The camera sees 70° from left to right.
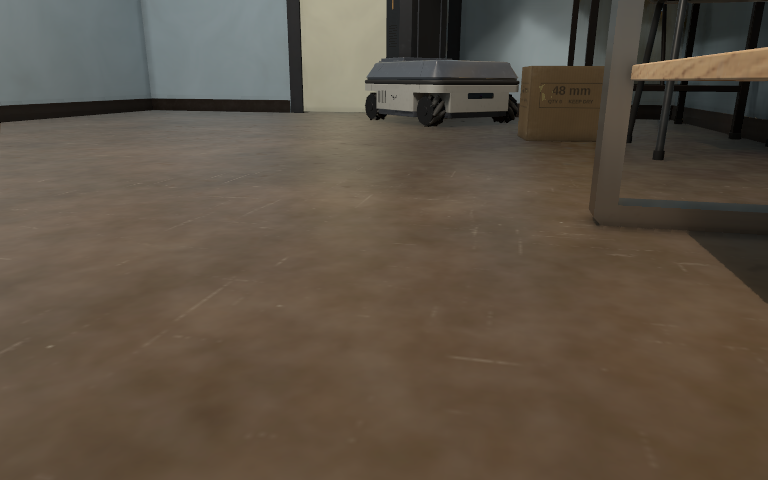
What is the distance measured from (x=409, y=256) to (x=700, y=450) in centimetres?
34.5

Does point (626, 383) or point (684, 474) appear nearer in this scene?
point (684, 474)

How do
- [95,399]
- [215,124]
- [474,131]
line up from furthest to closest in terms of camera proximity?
[215,124], [474,131], [95,399]

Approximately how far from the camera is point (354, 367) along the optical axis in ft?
1.174

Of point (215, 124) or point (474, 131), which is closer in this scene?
point (474, 131)

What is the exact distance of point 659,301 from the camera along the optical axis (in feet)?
1.534

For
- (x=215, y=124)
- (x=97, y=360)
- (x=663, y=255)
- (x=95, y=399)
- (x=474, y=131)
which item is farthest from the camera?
(x=215, y=124)

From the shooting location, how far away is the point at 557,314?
1.446 ft

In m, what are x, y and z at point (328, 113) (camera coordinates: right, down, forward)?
(-0.312, -0.712, 3.069)

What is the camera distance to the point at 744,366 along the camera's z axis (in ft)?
1.186

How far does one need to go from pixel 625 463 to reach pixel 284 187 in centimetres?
77.3

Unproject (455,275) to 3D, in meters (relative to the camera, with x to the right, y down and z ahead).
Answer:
(0.069, 0.034, 0.528)

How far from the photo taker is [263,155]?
1.356 m

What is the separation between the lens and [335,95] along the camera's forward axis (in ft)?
9.948

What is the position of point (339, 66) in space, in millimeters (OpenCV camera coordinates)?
(-244, -950, 2983)

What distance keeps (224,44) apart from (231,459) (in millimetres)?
3189

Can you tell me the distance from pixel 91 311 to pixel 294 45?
2811mm

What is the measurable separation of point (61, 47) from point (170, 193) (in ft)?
7.408

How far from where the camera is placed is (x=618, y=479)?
25.8cm

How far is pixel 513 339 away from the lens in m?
0.398

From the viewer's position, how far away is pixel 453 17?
9.125ft

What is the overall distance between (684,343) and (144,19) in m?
3.479

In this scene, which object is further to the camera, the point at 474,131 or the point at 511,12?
the point at 511,12
